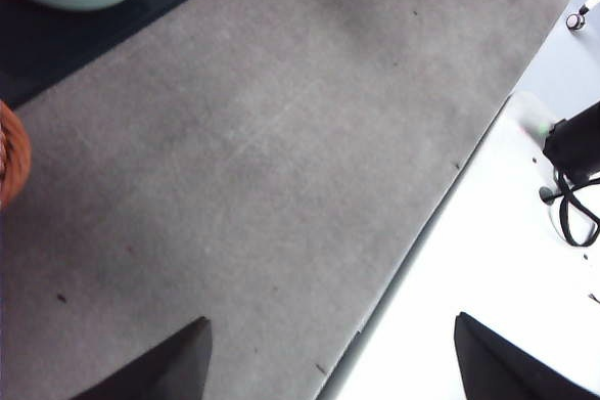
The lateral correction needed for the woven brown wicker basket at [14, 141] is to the left.
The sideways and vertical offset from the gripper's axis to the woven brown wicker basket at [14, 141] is 5.7 inches left and 1.1 inches up.
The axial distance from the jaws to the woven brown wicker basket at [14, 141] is 4.1 inches.
